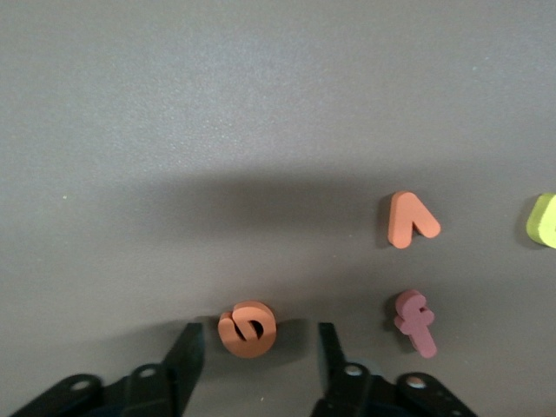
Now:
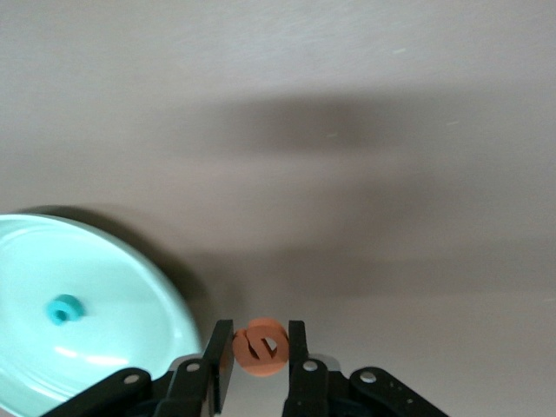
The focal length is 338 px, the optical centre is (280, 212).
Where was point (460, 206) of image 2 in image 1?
[112, 299]
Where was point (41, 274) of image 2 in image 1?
out of view
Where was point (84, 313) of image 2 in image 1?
out of view
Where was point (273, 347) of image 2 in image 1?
moved
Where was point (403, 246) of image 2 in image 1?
[59, 358]
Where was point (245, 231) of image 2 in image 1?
out of view
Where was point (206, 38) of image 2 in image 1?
out of view
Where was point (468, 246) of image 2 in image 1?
[140, 347]
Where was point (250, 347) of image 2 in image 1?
moved
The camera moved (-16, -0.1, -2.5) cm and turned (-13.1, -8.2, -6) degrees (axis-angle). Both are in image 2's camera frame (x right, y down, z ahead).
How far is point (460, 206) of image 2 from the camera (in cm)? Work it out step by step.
In image 1: (112, 299)
Lens distortion: small
Corrected for the turn = (112, 299) rotated by (13.1, 8.2, 6) degrees = (169, 203)
Disparity in x = 169 − 460 = -291 px
Pixels from centre = 169 − 280 = -111 px
Depth = (focal length × move right − pixels from centre × move ahead) ÷ disparity = (338 × (-16) − (-111) × (-2.5)) ÷ (-291) = (-5408 − 277.5) ÷ (-291) = -5685.5 ÷ (-291) = 19.5 cm
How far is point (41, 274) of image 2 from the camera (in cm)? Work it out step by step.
In image 1: out of view, so can't triangulate
Depth by eye ≈ 23.7 cm
